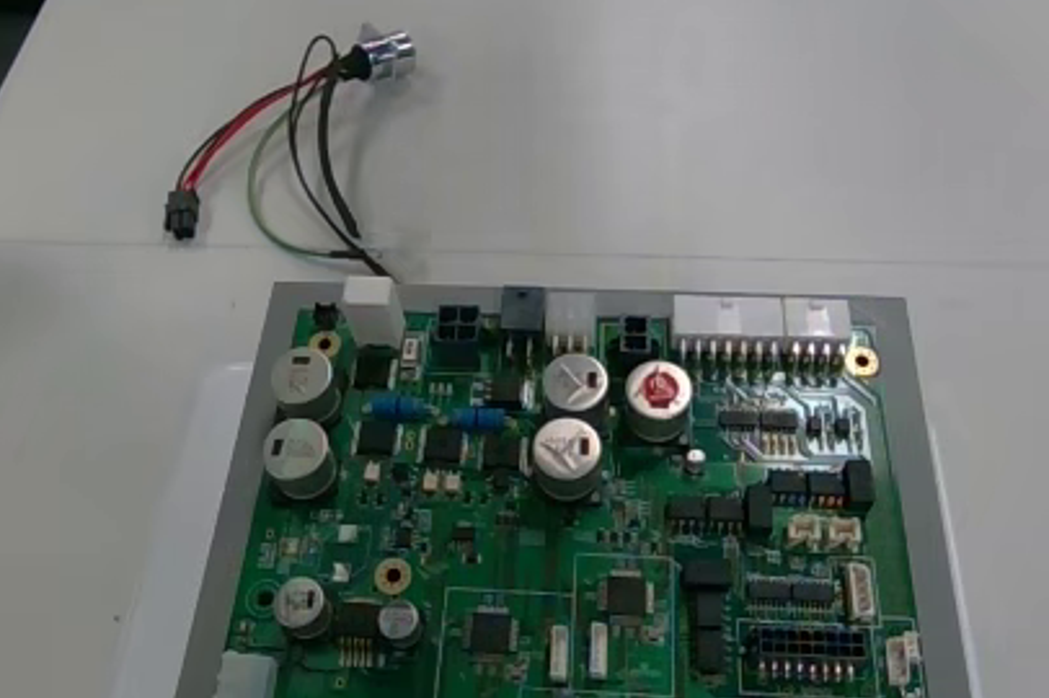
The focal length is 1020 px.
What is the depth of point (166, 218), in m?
0.517
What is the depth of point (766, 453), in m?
0.276
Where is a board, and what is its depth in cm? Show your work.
Position in the image: (709, 632)
Endpoints: (249, 545), (912, 587)
Apparent span = √((912 - 249)² + (587 - 545)²) = 664 px
Actual span ≈ 17.2 cm
Depth = focal length · actual span / apparent span = 1020 · 17.2 / 664 = 26.4 cm
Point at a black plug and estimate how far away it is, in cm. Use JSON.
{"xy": [179, 210], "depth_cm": 51.6}
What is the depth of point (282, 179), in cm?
53.8
